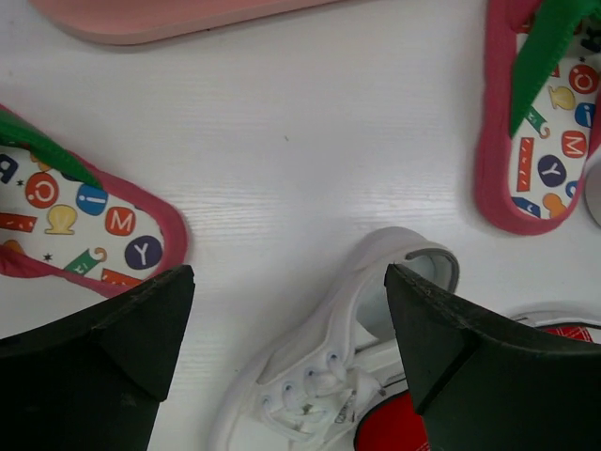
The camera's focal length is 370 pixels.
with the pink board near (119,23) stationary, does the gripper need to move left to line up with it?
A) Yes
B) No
A
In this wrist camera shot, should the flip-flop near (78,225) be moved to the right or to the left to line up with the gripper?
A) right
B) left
A
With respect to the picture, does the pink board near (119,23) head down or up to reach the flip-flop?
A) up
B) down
B
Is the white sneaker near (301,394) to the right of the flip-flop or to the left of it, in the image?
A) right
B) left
A
